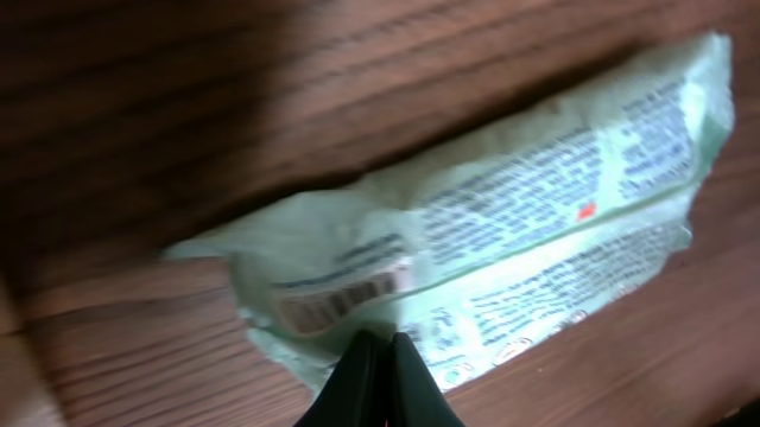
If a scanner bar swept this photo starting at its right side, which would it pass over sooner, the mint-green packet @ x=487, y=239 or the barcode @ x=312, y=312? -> the mint-green packet
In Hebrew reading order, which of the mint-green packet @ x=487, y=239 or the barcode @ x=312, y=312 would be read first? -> the mint-green packet
